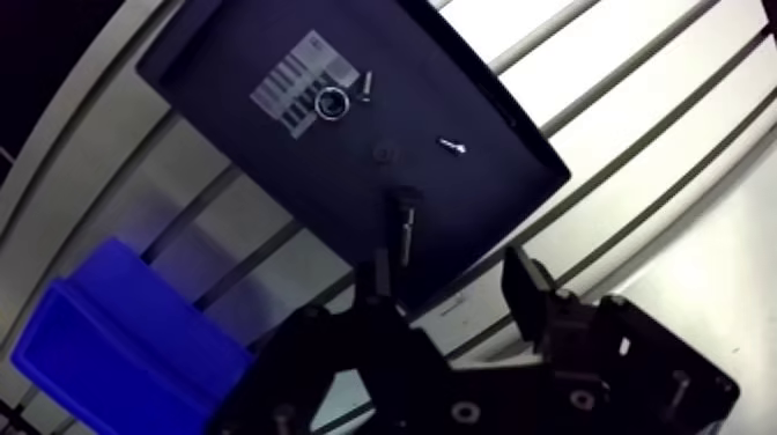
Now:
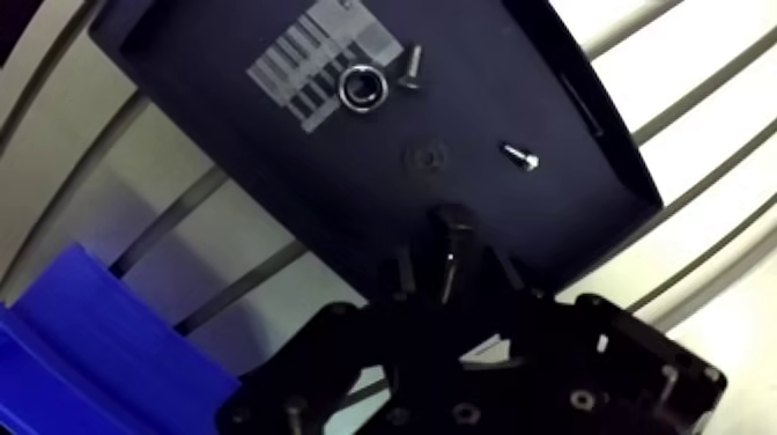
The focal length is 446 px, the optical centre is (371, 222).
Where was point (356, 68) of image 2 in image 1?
[326, 90]
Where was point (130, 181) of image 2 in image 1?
[160, 183]
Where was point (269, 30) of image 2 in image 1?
[265, 66]
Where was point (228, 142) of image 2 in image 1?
[238, 148]
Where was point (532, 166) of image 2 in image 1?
[461, 152]
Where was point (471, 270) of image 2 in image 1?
[424, 236]
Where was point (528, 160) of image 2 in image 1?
[458, 148]
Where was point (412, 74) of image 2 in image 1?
[366, 91]
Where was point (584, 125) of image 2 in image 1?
[501, 118]
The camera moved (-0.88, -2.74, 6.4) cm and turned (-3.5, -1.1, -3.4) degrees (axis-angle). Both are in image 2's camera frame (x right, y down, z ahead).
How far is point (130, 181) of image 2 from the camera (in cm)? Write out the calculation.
Match in image 1: (160, 183)
Lens distortion: too large to triangulate
Depth ≈ 18.9 cm
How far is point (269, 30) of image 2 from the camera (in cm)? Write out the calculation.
Match in image 1: (265, 66)
Lens distortion: too large to triangulate
Depth ≈ 15.4 cm
